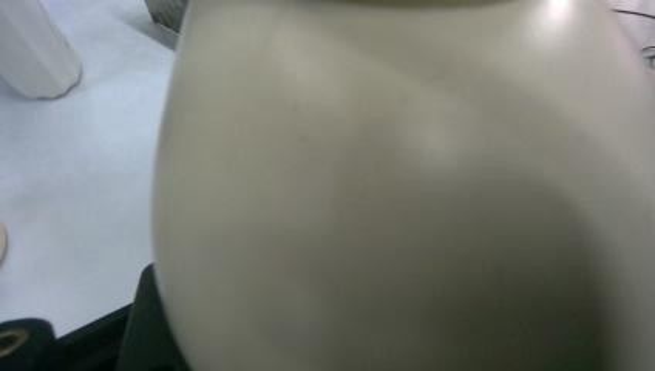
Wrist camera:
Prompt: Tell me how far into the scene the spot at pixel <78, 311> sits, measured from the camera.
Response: 0.188m

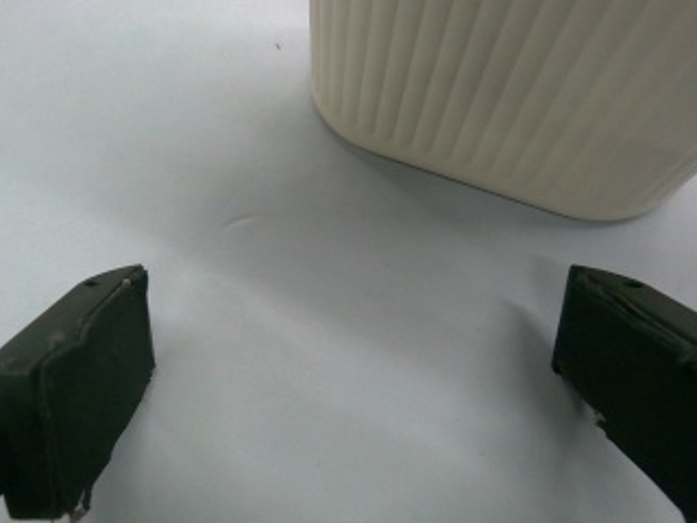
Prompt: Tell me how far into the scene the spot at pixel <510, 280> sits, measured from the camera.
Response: 0.113m

